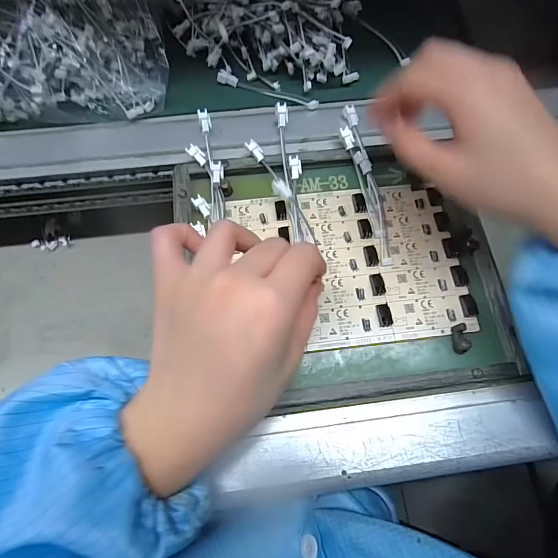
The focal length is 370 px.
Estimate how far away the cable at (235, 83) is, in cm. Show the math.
Edges: (216, 74), (319, 104)
Real span: about 9.9 cm
Apparent span = sqrt((319 - 216)^2 + (104 - 74)^2) = 107 px
Depth = focal length * real span / apparent span = 370 * 9.9 / 107 = 34.2 cm
